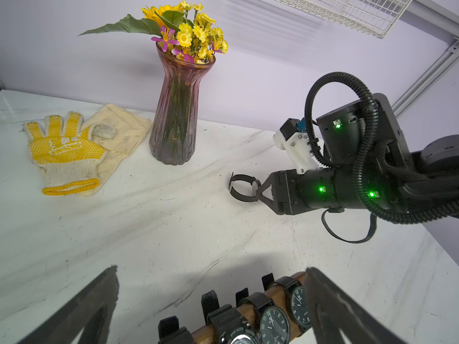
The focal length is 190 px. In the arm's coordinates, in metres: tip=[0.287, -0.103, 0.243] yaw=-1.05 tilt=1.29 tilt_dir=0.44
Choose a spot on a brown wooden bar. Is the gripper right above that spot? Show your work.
Brown wooden bar: at (279, 293)
Spot straight below the gripper: (171, 334)
Error right in the picture ~ 0.126 m
Error up in the picture ~ 0.041 m
Picture right, in the arm's axes = (cos(yaw), sin(yaw)) = (cos(-1.05), sin(-1.05)) = (0.498, -0.867)
Picture up, in the arm's axes = (-sin(yaw), cos(yaw)) = (0.867, 0.498)
Move = error right * picture right + error up * picture up = 0.126 * (0.498, -0.867) + 0.041 * (0.867, 0.498) = (0.098, -0.089) m
New position = tip + move = (0.287, -0.103) + (0.098, -0.089) = (0.385, -0.192) m
Distance to move = sqrt(0.098**2 + (-0.089)**2) = 0.132 m
Lined up (within 0.02 m)? 0.132 >= 0.02, so no
